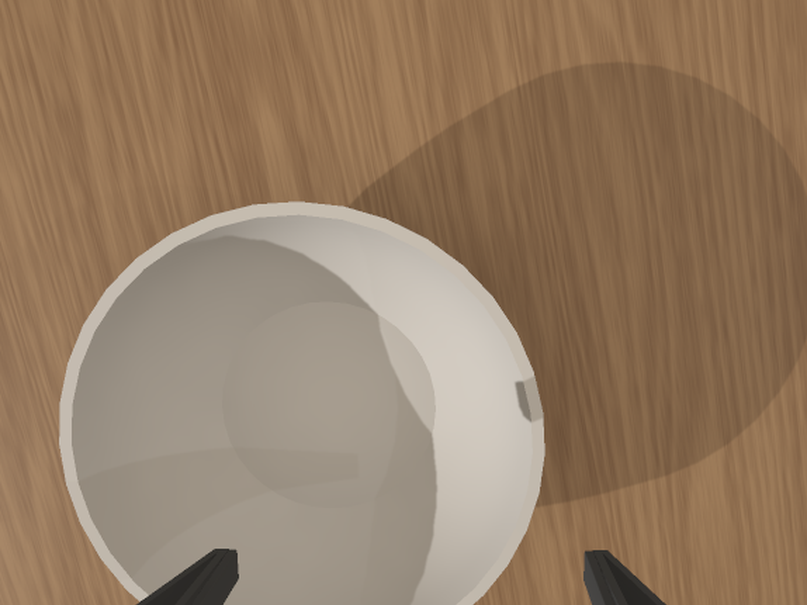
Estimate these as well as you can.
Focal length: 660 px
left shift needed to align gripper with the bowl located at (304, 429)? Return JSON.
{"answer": true}

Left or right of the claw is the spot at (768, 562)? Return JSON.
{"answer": "right"}

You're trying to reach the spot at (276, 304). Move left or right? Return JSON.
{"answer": "left"}

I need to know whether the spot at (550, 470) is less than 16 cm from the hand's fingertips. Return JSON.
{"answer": true}

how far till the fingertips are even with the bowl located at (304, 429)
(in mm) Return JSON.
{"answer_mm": 61}

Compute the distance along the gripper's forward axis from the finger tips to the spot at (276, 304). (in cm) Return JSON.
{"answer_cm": 5.9}

